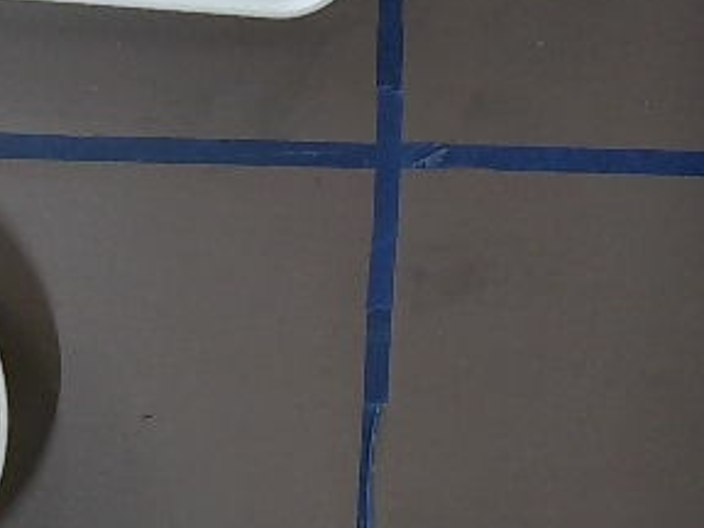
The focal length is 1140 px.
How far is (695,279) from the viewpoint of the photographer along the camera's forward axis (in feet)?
1.517

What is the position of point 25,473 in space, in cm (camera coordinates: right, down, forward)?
(-13.4, 8.6, 46.7)

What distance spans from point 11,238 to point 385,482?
181 millimetres

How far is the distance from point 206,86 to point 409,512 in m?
0.194

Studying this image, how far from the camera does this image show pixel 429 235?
0.454 meters

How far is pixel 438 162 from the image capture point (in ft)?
1.470

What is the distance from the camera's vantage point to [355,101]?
1.449 ft

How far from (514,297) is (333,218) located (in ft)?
0.262

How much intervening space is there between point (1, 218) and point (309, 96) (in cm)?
13.0

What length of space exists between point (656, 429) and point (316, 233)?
0.164 m

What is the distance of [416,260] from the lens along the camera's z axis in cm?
45.6

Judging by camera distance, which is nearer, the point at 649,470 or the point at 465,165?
the point at 465,165

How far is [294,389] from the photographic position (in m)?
0.464

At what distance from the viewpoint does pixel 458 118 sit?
445 millimetres

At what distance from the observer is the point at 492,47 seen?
1.444 ft

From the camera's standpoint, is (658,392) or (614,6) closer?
(614,6)

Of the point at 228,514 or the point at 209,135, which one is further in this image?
the point at 228,514

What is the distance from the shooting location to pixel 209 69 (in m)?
0.437

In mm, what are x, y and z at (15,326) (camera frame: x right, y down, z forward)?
(-135, 25, 454)

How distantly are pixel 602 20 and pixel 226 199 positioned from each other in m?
0.162

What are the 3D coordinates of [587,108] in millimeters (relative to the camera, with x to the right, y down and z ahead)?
(92, -61, 447)
